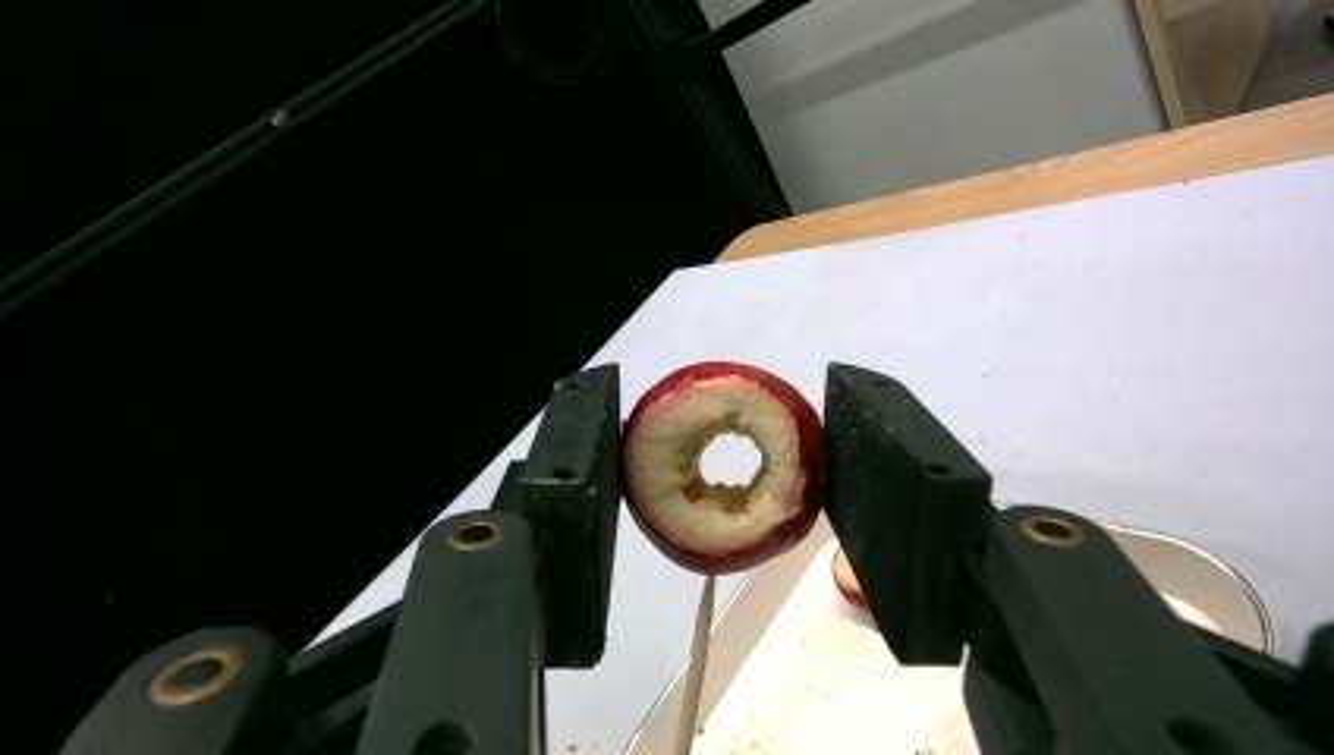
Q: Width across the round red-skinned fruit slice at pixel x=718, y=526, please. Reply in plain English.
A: The round red-skinned fruit slice at pixel x=718, y=526 has a width of 24 mm.
